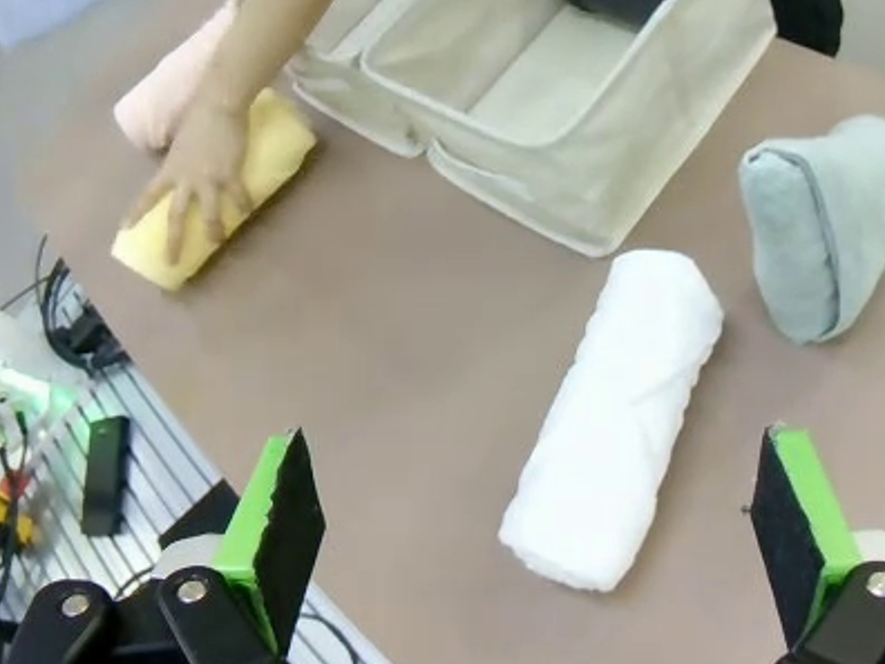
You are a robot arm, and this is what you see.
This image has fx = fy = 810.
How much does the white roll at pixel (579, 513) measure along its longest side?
0.219 meters.

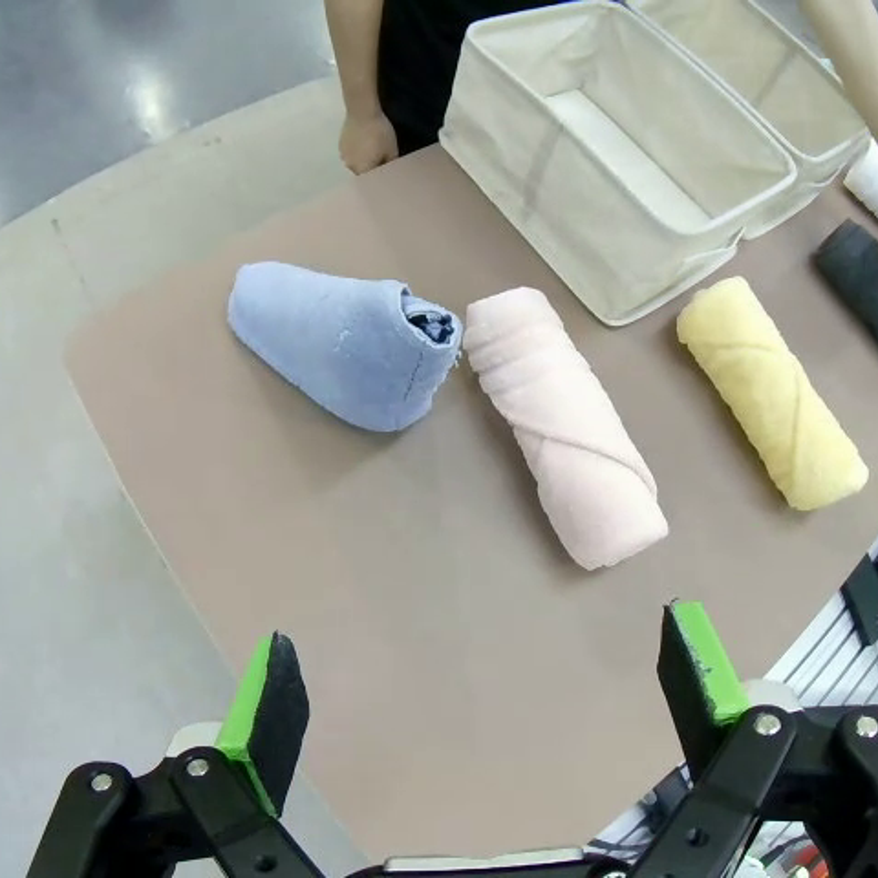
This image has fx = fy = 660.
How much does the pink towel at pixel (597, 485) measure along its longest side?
0.215 meters.

